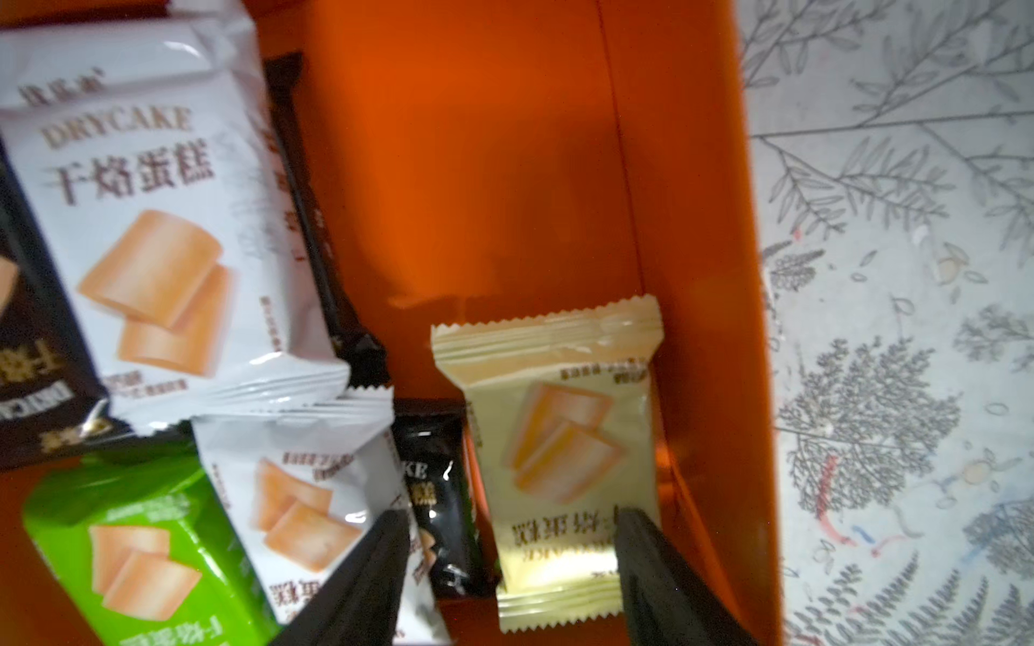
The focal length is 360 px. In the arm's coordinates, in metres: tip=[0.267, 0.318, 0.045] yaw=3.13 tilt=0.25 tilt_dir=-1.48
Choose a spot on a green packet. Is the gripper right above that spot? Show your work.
Green packet: pixel (127, 526)
Where the gripper would land: (514, 529)
Error right in the image ~ -0.099 m
Error up in the image ~ 0.002 m
Image right, in the arm's axes = (cos(yaw), sin(yaw)) = (cos(3.13), sin(3.13)) = (-1.000, 0.012)
Image up, in the arm's axes = (-sin(yaw), cos(yaw)) = (-0.012, -1.000)
Move = error right * image right + error up * image up = -0.099 * (-1.000, 0.012) + 0.002 * (-0.012, -1.000) = (0.099, -0.003) m
New position = tip + move = (0.267, 0.318) + (0.099, -0.003) = (0.366, 0.315) m
Length of the move = sqrt(0.099**2 + (-0.003)**2) = 0.099 m
Lined up (within 0.02 m)? 0.099 >= 0.02, so no
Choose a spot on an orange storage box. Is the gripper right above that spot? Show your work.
Orange storage box: pixel (525, 149)
Where the gripper would land: (514, 529)
Error right in the image ~ 0.002 m
Error up in the image ~ 0.092 m
Image right, in the arm's axes = (cos(yaw), sin(yaw)) = (cos(3.13), sin(3.13)) = (-1.000, 0.012)
Image up, in the arm's axes = (-sin(yaw), cos(yaw)) = (-0.012, -1.000)
Move = error right * image right + error up * image up = 0.002 * (-1.000, 0.012) + 0.092 * (-0.012, -1.000) = (-0.003, -0.092) m
New position = tip + move = (0.267, 0.318) + (-0.003, -0.092) = (0.264, 0.226) m
Length of the move = sqrt((-0.003)**2 + (-0.092)**2) = 0.092 m
Lined up (within 0.02 m)? 0.092 >= 0.02, so no
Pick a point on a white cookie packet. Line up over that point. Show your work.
White cookie packet: pixel (303, 469)
Where the gripper would land: (514, 529)
Error right in the image ~ -0.049 m
Error up in the image ~ 0.019 m
Image right, in the arm's axes = (cos(yaw), sin(yaw)) = (cos(3.13), sin(3.13)) = (-1.000, 0.012)
Image up, in the arm's axes = (-sin(yaw), cos(yaw)) = (-0.012, -1.000)
Move = error right * image right + error up * image up = -0.049 * (-1.000, 0.012) + 0.019 * (-0.012, -1.000) = (0.049, -0.020) m
New position = tip + move = (0.267, 0.318) + (0.049, -0.020) = (0.316, 0.298) m
Length of the move = sqrt(0.049**2 + (-0.020)**2) = 0.053 m
Lined up already (within 0.02 m)? 0.053 >= 0.02, so no
